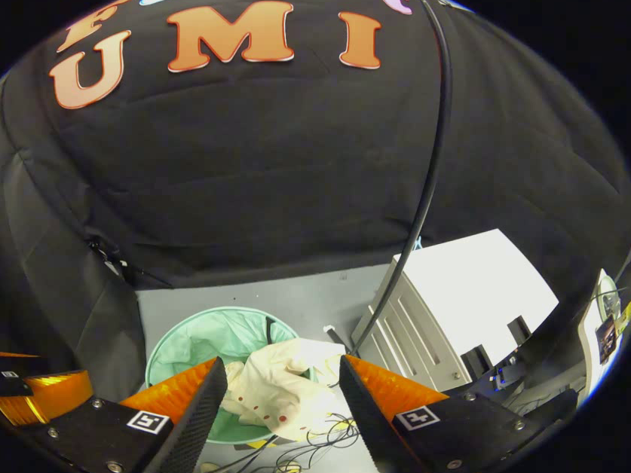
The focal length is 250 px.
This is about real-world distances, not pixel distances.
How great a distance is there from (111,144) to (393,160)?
1046 mm

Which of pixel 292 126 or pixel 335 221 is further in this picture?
pixel 335 221

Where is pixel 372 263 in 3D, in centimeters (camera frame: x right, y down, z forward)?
(33.3, 17.1, 137.2)

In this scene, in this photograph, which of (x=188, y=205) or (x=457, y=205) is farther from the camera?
(x=457, y=205)

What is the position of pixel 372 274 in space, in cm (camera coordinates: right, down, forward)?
(34.2, 24.7, 137.6)

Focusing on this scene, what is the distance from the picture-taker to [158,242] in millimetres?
860

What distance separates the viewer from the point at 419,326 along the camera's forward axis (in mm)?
509

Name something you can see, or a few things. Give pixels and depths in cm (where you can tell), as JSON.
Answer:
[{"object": "hamper", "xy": [201, 340], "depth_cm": 48.2}, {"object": "clothes", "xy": [277, 393]}]

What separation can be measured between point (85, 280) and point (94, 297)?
96 millimetres

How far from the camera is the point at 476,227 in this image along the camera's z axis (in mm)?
1339

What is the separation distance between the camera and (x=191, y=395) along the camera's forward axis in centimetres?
7.9

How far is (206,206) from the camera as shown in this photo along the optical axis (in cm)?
82.7

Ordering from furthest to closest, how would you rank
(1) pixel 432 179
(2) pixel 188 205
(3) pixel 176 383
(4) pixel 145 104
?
(2) pixel 188 205, (4) pixel 145 104, (1) pixel 432 179, (3) pixel 176 383

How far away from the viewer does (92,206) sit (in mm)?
629

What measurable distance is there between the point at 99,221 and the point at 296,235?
87.5 cm

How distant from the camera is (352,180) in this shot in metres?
0.928

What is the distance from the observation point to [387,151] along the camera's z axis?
2.860ft

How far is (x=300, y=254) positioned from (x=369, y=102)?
0.824 m
